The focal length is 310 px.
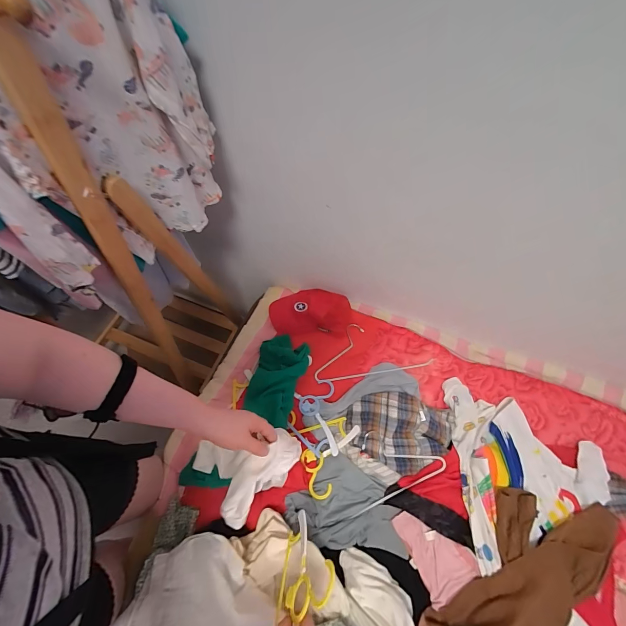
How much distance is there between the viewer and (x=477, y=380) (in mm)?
904

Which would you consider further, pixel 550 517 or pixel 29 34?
pixel 550 517

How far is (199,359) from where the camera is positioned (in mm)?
1278

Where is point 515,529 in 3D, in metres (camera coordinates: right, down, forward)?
(0.439, 0.469, 0.679)

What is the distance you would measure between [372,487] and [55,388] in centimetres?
69.3

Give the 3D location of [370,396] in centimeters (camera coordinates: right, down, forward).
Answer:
(15.6, 22.7, 85.5)

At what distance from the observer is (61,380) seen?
36.8cm

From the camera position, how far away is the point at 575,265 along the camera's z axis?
79.8 cm

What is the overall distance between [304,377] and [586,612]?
0.785 meters

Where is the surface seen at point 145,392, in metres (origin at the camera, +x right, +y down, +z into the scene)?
(-0.224, 0.107, 0.421)

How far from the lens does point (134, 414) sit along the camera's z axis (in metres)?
0.421

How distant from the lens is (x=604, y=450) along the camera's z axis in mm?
826

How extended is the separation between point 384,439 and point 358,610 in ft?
1.083

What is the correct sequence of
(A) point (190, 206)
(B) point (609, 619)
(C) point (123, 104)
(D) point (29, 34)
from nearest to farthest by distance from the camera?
1. (D) point (29, 34)
2. (C) point (123, 104)
3. (A) point (190, 206)
4. (B) point (609, 619)

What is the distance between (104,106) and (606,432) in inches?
51.13

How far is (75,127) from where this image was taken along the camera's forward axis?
1.353 feet

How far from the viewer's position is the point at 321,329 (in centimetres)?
92.8

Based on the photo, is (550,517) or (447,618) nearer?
(447,618)

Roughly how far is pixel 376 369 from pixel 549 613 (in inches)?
23.16

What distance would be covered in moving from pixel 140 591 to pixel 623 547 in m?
1.072

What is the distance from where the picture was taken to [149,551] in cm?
66.3

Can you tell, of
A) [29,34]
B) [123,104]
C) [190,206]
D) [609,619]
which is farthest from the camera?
[609,619]
